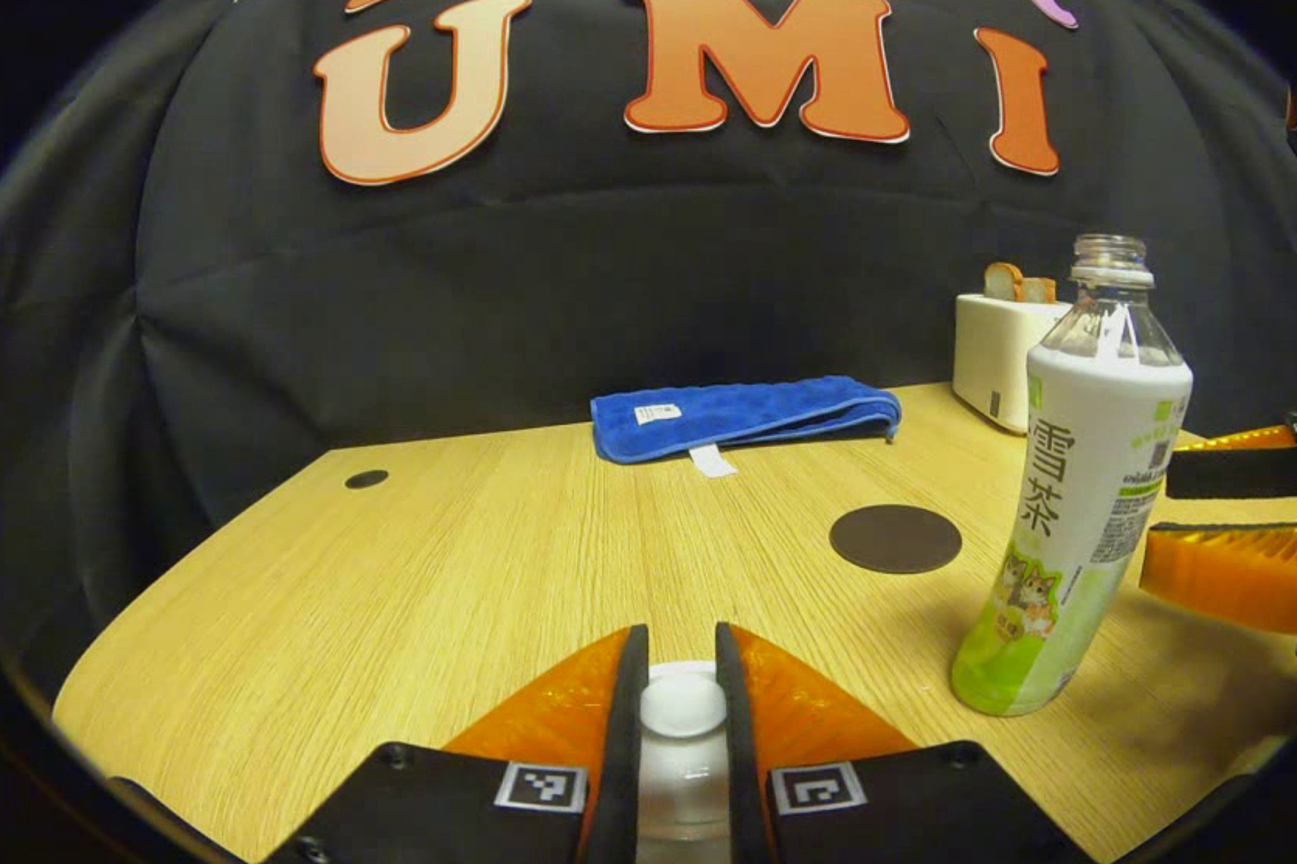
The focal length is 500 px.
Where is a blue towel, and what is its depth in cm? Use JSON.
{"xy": [650, 424], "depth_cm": 58.0}
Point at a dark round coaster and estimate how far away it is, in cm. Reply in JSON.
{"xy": [892, 535], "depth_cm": 34.0}
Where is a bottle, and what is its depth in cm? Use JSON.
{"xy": [1051, 587], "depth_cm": 13.7}
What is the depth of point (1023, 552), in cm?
15.0
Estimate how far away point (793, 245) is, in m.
0.562
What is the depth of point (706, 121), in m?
0.485
